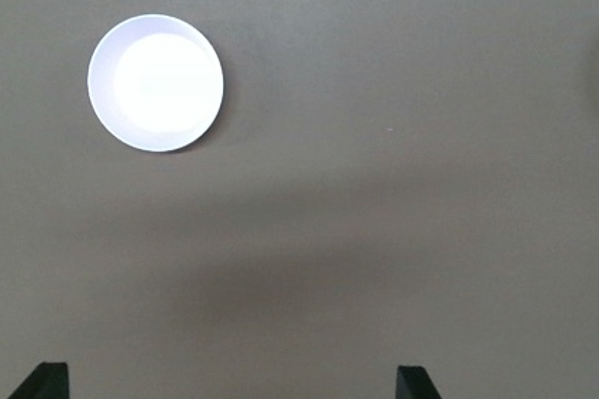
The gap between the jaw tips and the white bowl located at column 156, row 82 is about 39.9 centimeters.
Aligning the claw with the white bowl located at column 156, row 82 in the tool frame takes 9.8 centimeters left and 11.0 centimeters up.
